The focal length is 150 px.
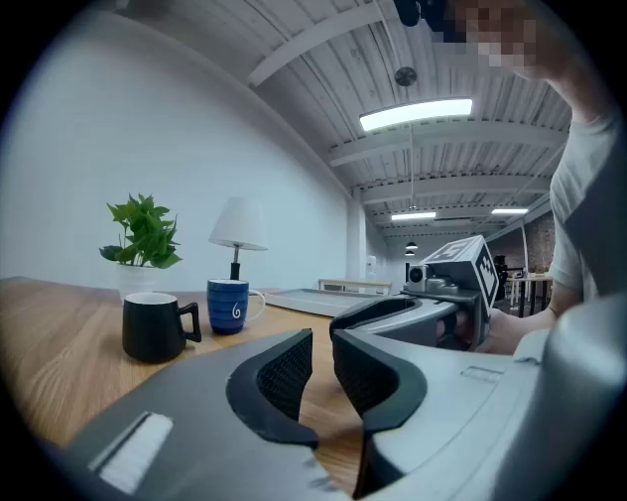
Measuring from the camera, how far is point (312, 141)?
74.10 inches

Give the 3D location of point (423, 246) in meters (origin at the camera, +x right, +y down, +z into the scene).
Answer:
(3.343, -0.122, 3.966)

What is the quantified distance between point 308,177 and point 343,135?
91.2 centimetres

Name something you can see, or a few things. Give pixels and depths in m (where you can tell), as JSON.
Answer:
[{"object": "long grey tray", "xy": [322, 301]}, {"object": "black mug", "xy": [154, 325]}, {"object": "blue mug", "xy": [229, 307], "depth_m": 0.223}]

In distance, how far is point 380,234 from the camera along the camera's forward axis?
4.45 meters

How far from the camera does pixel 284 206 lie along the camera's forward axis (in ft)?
5.45

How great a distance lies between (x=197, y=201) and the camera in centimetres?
93.4

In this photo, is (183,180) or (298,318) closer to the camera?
(298,318)

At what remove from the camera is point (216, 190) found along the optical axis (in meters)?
1.05

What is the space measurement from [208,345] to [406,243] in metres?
5.06

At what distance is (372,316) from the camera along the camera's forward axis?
0.15 metres

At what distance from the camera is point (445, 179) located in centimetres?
241.1

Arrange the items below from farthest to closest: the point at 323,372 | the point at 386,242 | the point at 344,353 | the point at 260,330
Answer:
the point at 386,242
the point at 260,330
the point at 323,372
the point at 344,353

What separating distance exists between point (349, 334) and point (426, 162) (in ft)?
11.30

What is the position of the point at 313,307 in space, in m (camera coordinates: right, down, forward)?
(-0.002, 0.156, 0.396)

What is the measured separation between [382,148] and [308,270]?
6.702 feet

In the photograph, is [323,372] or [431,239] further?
[431,239]

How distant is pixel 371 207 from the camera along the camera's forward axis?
4.01 m
